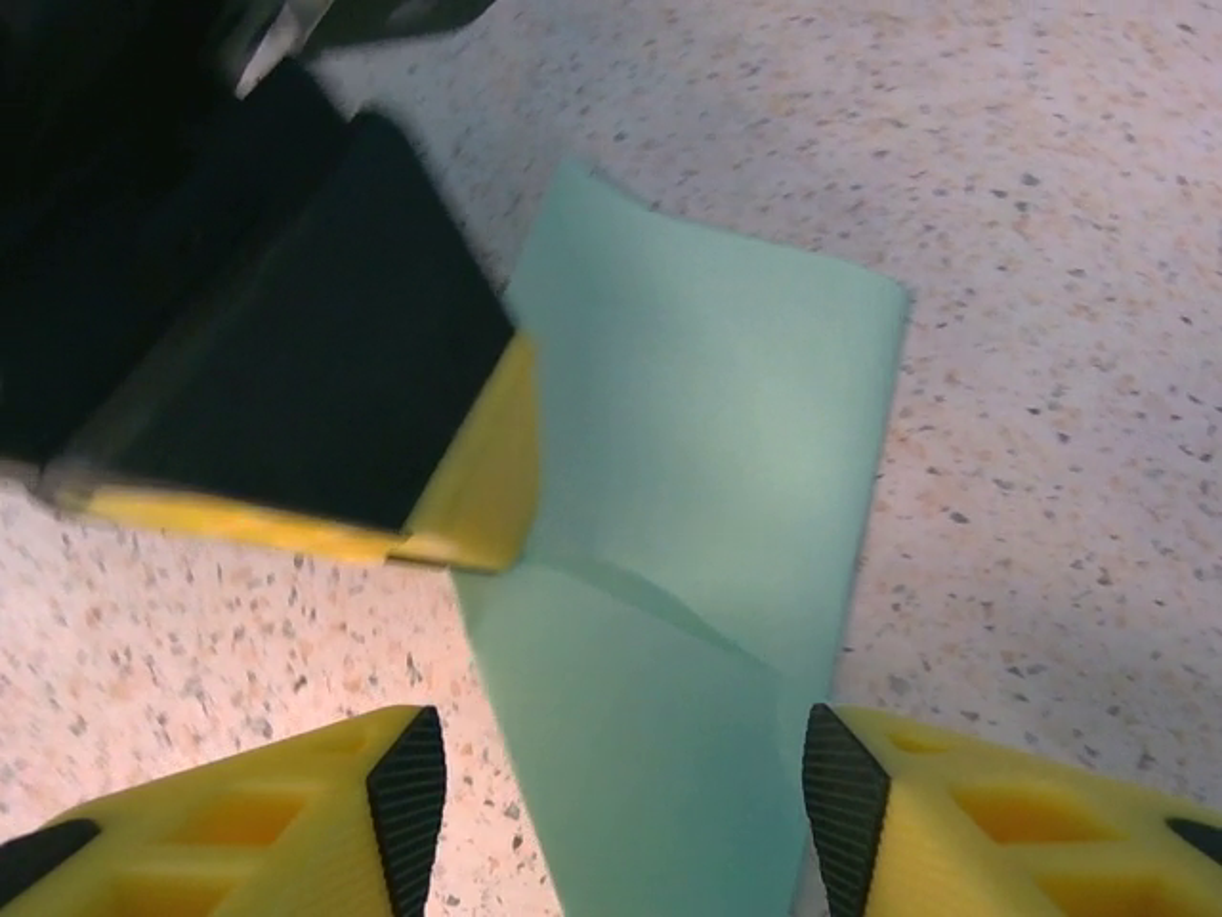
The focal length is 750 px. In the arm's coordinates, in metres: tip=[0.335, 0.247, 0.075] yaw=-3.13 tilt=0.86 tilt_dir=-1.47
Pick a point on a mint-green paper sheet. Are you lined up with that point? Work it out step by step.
Mint-green paper sheet: at (655, 644)
Where the gripper would land if lowered straight down: (655, 757)
Offset right in the picture: about 0.000 m
Offset up in the picture: about 0.023 m
Picture right, in the arm's axes = (cos(yaw), sin(yaw)) = (cos(-3.13), sin(-3.13)) = (-1.000, -0.012)
Picture up, in the arm's axes = (-sin(yaw), cos(yaw)) = (0.012, -1.000)
Move = offset right * picture right + offset up * picture up = 0.000 * (-1.000, -0.012) + 0.023 * (0.012, -1.000) = (0.000, -0.023) m
New position = tip + move = (0.335, 0.247) + (0.000, -0.023) = (0.335, 0.224) m
Length of the move = sqrt(0.000^2 + (-0.023)^2) = 0.023 m
Lined up (within 0.02 m)? 0.023 >= 0.02, so no
